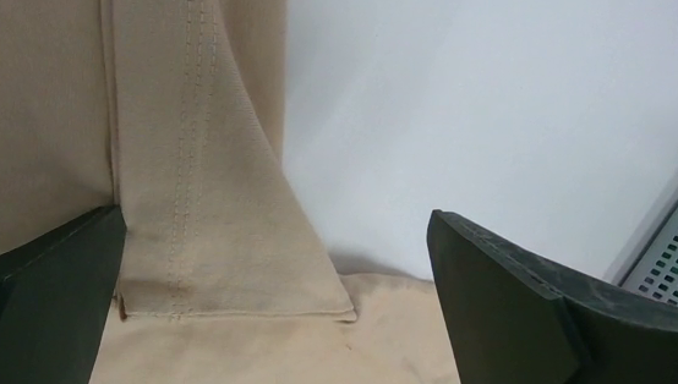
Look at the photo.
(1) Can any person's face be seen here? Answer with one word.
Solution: No
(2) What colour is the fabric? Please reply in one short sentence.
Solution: The fabric is beige.
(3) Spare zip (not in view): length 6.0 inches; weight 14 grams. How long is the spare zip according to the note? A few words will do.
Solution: 6.0 inches
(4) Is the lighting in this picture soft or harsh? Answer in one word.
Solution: Soft
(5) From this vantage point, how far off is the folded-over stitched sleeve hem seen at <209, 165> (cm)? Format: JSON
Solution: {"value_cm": 15.4}
